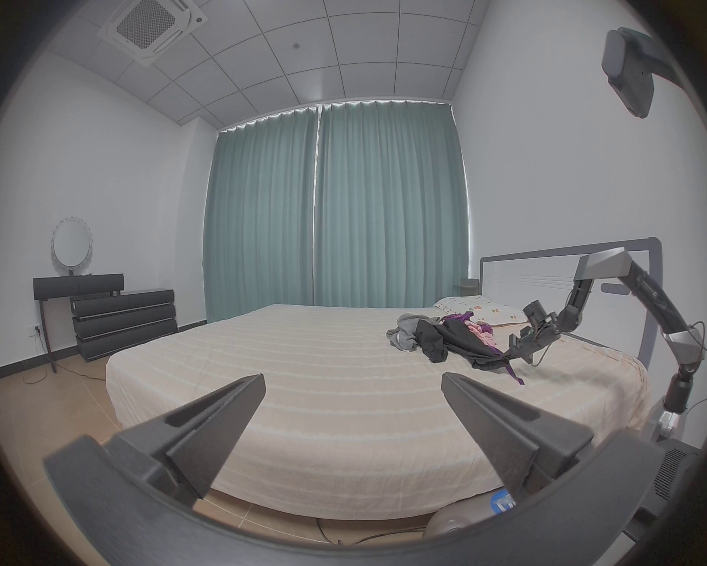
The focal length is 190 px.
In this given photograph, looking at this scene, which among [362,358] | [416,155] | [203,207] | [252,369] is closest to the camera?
[252,369]

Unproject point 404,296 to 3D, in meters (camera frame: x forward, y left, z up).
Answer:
(2.001, -0.538, -0.141)

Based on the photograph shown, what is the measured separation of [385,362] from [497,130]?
190.7cm

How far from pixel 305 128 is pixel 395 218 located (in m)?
1.614

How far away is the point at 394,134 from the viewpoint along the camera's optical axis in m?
1.878

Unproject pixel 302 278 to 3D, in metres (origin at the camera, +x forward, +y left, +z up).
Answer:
(2.098, 0.568, 0.054)

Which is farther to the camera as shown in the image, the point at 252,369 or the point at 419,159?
the point at 419,159

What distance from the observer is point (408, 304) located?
2003 mm

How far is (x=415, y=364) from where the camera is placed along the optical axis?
2.018 feet

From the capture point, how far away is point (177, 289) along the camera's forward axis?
183.7 cm

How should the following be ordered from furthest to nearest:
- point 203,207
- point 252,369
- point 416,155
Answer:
1. point 203,207
2. point 416,155
3. point 252,369

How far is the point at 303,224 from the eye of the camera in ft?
6.752

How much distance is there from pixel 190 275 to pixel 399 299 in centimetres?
259.7

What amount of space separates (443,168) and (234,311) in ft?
9.981

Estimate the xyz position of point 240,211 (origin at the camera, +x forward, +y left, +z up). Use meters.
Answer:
(2.141, 1.425, 0.897)

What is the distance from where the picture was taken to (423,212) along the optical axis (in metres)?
1.922

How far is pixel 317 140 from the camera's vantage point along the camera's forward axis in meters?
1.974

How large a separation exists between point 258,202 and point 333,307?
1596mm

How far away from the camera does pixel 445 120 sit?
70.05 inches

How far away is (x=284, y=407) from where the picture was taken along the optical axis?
1.287 feet

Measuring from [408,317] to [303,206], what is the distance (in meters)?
1.756

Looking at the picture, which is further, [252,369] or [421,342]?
[421,342]
